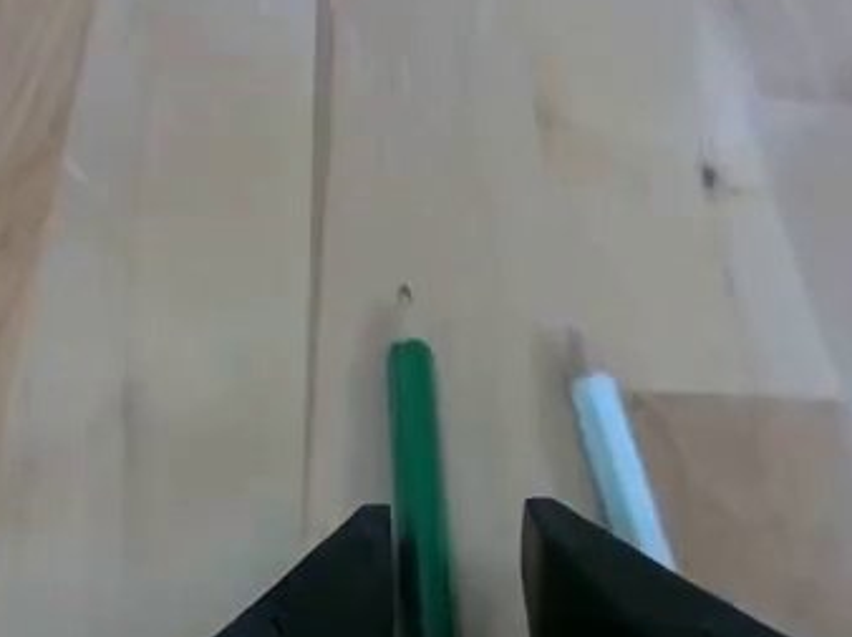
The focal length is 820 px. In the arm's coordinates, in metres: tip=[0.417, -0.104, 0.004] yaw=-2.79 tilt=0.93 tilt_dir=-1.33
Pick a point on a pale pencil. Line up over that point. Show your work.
Pale pencil: at (611, 462)
Going straight down, the gripper lands at: (448, 548)
Offset right in the image ~ 0.027 m
Offset up in the image ~ 0.015 m
Image right, in the arm's axes = (cos(yaw), sin(yaw)) = (cos(-2.79), sin(-2.79)) = (-0.939, -0.344)
Image up, in the arm's axes = (-sin(yaw), cos(yaw)) = (0.344, -0.939)
Move = offset right * image right + offset up * image up = 0.027 * (-0.939, -0.344) + 0.015 * (0.344, -0.939) = (-0.020, -0.023) m
New position = tip + move = (0.417, -0.104) + (-0.020, -0.023) = (0.397, -0.127) m
Length of the move = sqrt((-0.020)**2 + (-0.023)**2) = 0.030 m
Lined up already (within 0.02 m)? 0.030 >= 0.02, so no
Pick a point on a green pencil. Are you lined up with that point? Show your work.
Green pencil: at (419, 474)
Going straight down, the gripper lands at: (448, 548)
Offset right in the image ~ -0.003 m
Offset up in the image ~ 0.011 m
Image right, in the arm's axes = (cos(yaw), sin(yaw)) = (cos(-2.79), sin(-2.79)) = (-0.939, -0.344)
Image up, in the arm's axes = (-sin(yaw), cos(yaw)) = (0.344, -0.939)
Move = offset right * image right + offset up * image up = -0.003 * (-0.939, -0.344) + 0.011 * (0.344, -0.939) = (0.007, -0.009) m
New position = tip + move = (0.417, -0.104) + (0.007, -0.009) = (0.424, -0.113) m
Length of the move = sqrt(0.007**2 + (-0.009)**2) = 0.011 m
Lined up (within 0.02 m)? 0.011 < 0.02, so yes
